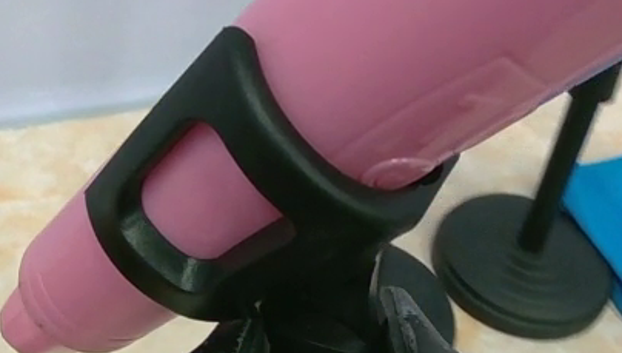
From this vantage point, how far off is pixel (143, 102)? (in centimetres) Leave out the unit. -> 52.6
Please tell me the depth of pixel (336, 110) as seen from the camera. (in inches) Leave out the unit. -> 3.0
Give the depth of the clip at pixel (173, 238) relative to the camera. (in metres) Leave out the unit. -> 0.098
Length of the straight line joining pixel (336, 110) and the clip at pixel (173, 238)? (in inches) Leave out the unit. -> 1.4
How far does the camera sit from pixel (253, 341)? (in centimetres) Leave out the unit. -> 11.0
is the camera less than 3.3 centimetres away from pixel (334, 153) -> No
